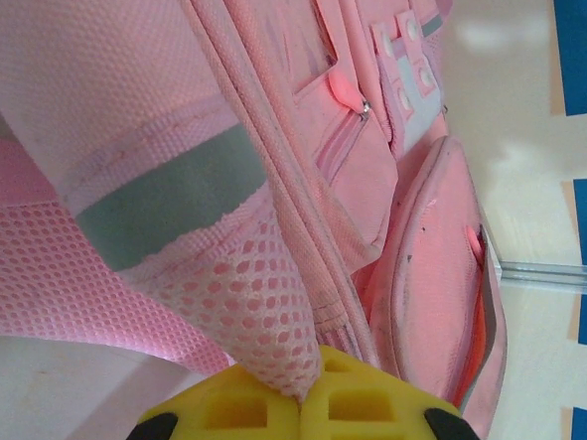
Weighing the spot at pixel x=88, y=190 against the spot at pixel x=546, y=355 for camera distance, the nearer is the spot at pixel x=88, y=190.
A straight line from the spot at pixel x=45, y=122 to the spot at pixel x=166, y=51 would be 2 centimetres long.
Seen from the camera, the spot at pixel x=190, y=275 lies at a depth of 6 centimetres.
